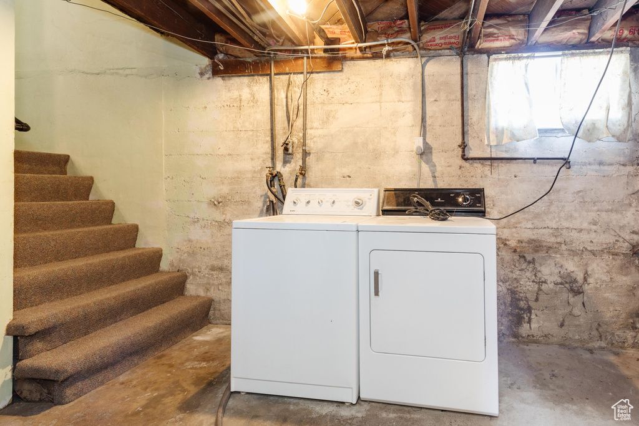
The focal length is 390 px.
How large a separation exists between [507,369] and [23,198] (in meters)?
3.40

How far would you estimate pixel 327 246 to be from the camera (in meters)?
1.93

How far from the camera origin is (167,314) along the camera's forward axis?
2641mm

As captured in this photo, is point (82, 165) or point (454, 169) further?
point (82, 165)

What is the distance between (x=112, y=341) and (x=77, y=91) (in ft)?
7.84

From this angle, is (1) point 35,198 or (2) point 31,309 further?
(1) point 35,198

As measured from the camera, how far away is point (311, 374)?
1945 millimetres

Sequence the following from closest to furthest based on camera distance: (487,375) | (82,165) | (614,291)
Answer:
1. (487,375)
2. (614,291)
3. (82,165)

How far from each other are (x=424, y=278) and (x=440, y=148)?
4.32 ft

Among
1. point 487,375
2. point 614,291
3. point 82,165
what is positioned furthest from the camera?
point 82,165

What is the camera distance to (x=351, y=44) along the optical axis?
9.35 feet

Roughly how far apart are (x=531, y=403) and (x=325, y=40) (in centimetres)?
266

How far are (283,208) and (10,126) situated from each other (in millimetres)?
1587

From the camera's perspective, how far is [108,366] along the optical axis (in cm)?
216

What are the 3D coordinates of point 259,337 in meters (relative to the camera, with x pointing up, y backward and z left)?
(-0.65, -2.01, 0.31)

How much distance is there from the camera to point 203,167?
124 inches

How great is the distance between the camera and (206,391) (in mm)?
2057

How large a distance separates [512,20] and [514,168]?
1.03m

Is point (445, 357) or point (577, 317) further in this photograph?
point (577, 317)

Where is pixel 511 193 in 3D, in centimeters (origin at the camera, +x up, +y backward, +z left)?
(14, -273, -136)

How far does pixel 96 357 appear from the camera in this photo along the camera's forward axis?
2.03 meters

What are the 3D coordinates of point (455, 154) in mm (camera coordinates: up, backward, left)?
(426, -2803, -990)

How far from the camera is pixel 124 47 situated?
3.28 m
